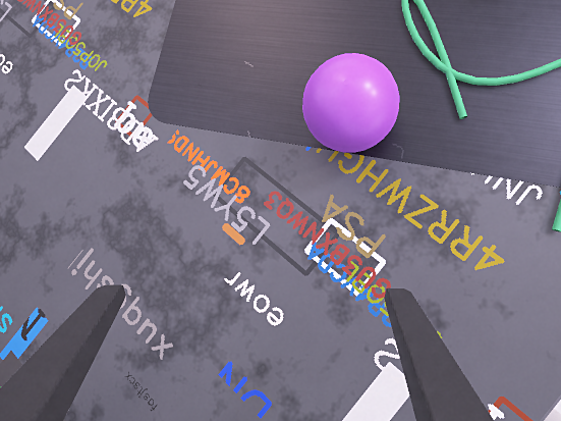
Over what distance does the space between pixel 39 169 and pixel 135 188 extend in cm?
6.4

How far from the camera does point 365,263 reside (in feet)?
0.524

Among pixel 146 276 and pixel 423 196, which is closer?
pixel 423 196

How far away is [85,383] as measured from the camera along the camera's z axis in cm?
18.6

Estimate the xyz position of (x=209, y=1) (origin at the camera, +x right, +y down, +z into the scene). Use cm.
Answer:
(-3.9, -11.4, 19.8)

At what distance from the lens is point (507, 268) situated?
5.71 inches

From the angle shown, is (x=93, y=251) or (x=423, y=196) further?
(x=93, y=251)

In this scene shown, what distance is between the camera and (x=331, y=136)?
0.462 ft

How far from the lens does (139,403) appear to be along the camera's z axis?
0.178 m

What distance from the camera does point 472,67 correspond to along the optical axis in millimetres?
158

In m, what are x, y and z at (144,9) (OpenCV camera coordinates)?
(-0.077, -0.115, 0.209)

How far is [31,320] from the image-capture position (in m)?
0.199

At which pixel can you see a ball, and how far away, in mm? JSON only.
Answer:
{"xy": [350, 103], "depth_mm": 131}

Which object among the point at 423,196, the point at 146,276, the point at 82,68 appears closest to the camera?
the point at 423,196

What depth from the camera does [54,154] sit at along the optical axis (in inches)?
8.28

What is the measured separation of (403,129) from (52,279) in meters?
0.194

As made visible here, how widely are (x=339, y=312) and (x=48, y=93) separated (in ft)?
0.673

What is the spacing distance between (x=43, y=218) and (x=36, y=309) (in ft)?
0.157
